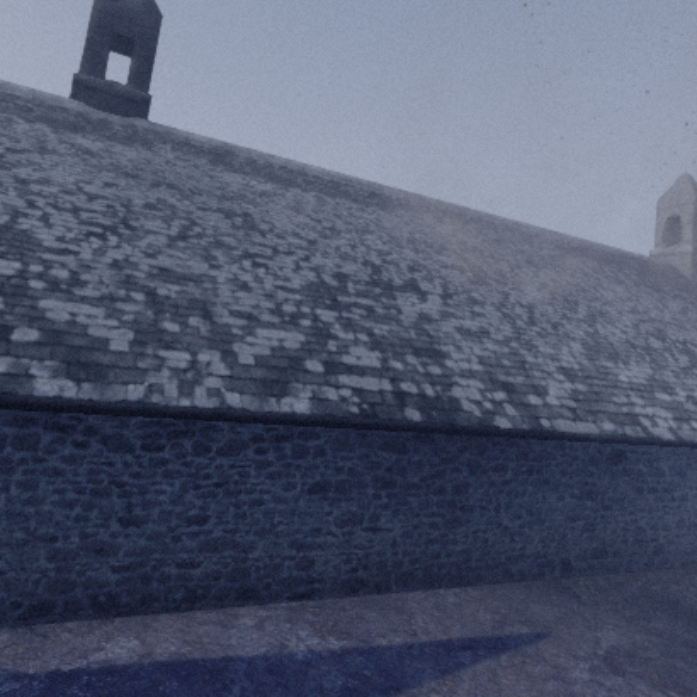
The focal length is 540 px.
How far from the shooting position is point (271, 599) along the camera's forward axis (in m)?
9.07

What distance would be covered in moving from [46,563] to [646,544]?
12.0 m

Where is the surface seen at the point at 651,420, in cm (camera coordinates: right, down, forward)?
(710, 160, 1314)

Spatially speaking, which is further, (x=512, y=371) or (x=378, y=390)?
(x=512, y=371)

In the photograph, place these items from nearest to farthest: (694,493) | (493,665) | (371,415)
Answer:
(493,665) → (371,415) → (694,493)

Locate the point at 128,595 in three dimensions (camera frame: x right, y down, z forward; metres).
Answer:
(-3.06, 3.36, 8.13)

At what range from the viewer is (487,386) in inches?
450

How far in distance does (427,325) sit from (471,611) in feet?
17.6

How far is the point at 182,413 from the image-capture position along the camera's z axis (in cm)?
804

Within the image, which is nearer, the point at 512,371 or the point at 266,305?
the point at 266,305

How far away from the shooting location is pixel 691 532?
13.6m

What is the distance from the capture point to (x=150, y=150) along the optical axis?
13068 millimetres

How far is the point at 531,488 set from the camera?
37.1ft

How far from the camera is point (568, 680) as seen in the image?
8161 millimetres

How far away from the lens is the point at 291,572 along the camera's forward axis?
30.1 feet

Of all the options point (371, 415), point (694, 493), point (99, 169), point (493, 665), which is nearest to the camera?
point (493, 665)

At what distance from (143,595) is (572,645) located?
648cm

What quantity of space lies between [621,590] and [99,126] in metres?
15.4

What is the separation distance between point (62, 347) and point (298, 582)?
5134mm

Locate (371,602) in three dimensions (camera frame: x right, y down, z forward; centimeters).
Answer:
(37, 405, 959)

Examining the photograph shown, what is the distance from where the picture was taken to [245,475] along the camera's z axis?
8720 mm

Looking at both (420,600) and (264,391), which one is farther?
(420,600)

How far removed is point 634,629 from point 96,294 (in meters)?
10.6
